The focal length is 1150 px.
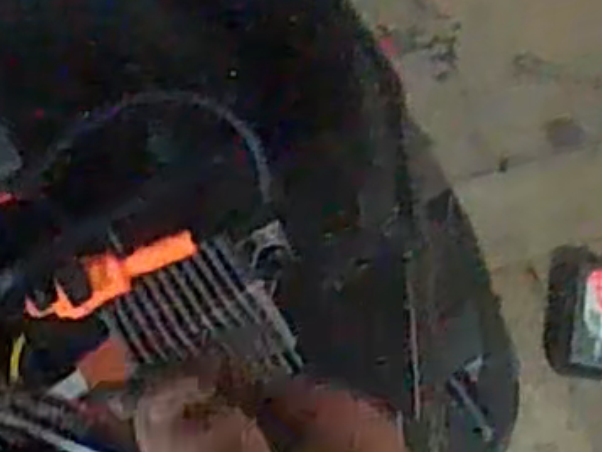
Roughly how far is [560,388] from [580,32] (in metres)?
0.36

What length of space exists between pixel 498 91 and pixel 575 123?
3.50 inches

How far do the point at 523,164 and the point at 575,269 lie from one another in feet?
0.47

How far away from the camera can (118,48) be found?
0.34 meters

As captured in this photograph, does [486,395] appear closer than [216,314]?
No

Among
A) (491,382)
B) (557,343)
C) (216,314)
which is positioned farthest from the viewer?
(557,343)

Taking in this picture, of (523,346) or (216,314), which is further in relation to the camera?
(523,346)

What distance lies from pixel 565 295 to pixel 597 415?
115mm

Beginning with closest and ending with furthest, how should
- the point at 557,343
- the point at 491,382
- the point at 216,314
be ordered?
the point at 216,314, the point at 491,382, the point at 557,343

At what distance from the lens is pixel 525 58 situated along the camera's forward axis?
115.6 cm

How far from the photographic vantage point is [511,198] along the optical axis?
3.815 ft

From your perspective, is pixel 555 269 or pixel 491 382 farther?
pixel 555 269

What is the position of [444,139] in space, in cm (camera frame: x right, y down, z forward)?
(15.0, -9.1, 119.0)

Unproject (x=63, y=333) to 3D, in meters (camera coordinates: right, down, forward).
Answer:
(-0.068, 0.031, 0.334)

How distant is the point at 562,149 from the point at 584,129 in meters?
0.03

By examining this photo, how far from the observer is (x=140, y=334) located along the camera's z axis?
12.54 inches

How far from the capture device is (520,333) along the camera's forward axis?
3.701 ft

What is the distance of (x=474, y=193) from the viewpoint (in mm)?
1180

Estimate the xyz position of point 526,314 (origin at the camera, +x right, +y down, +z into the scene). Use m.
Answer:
(0.223, 0.087, 1.125)

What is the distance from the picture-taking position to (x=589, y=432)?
3.512 ft

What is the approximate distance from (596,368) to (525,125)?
0.26 metres

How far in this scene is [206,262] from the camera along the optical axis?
1.063 feet

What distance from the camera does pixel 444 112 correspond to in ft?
3.90
